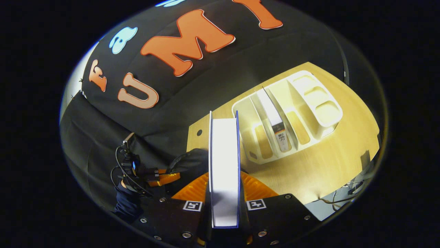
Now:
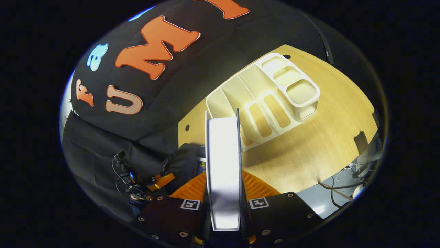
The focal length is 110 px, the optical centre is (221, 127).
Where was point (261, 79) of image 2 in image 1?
[287, 95]
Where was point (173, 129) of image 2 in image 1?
[183, 132]
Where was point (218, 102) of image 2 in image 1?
[243, 112]
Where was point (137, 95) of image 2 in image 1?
[155, 89]
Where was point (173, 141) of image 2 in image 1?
[181, 143]
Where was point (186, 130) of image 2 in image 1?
[198, 135]
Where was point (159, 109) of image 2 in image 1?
[174, 109]
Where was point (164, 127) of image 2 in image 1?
[174, 128]
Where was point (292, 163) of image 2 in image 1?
[306, 178]
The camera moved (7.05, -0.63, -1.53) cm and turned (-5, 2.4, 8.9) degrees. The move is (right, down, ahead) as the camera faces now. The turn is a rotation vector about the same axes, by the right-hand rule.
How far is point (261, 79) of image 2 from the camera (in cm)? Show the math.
In image 1: (287, 95)
Lens distortion: too large to triangulate
Depth ≈ 38.6 cm
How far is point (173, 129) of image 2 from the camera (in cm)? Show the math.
In image 1: (183, 132)
Lens distortion: small
With the camera's turn undone = (183, 132) rotated by (5, -2.4, -8.9) degrees = (178, 129)
Disparity in x = 178 − 173 = 5 px, too small to triangulate
Depth ≈ 101.9 cm
